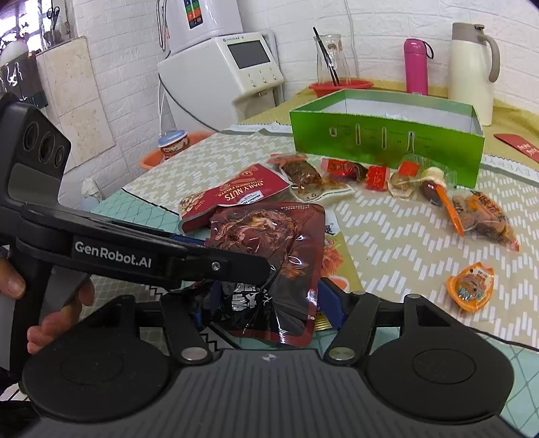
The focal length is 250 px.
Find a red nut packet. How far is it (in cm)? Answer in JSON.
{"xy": [255, 183], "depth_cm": 29.5}
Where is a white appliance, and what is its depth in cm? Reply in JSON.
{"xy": [223, 79], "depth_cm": 69.8}
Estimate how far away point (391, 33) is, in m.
0.509
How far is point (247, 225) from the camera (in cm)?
20.0
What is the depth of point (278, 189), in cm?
27.3
